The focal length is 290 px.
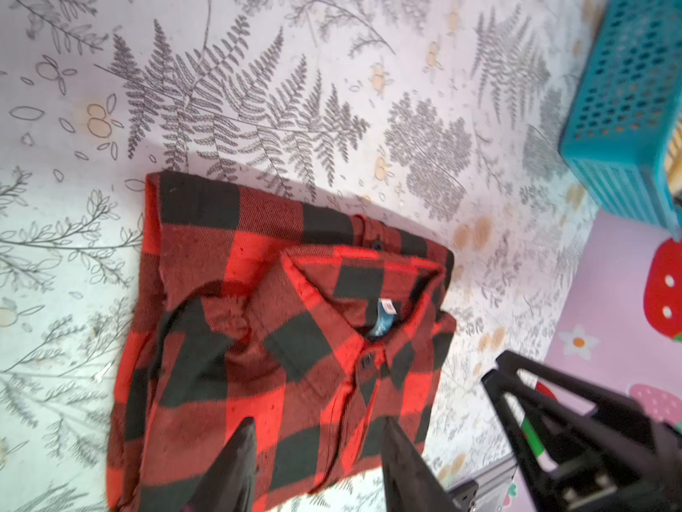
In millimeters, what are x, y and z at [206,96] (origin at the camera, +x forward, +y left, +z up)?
(153, 74, 81)

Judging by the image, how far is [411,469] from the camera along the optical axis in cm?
6.9

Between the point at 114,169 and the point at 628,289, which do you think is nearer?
the point at 114,169

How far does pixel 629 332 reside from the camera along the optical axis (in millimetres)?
543

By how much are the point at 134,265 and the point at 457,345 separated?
1.176ft

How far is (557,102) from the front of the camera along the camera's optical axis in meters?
0.380

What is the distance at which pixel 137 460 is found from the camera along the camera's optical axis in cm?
15.1

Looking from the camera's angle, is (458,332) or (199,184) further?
(458,332)

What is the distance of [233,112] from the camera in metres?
0.163

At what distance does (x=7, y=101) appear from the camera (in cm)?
11.0

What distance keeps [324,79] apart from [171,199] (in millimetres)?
123

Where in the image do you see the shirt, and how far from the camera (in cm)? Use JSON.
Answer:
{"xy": [277, 332], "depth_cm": 16.6}

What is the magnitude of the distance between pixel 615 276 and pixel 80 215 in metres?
0.764

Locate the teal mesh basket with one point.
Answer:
[631, 88]

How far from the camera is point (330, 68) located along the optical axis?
7.56 inches

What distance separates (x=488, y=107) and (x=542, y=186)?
174 millimetres

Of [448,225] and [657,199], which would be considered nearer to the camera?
[448,225]

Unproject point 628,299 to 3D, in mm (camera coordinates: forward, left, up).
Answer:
(547, -513, -73)

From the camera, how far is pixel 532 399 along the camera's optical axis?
0.636 ft
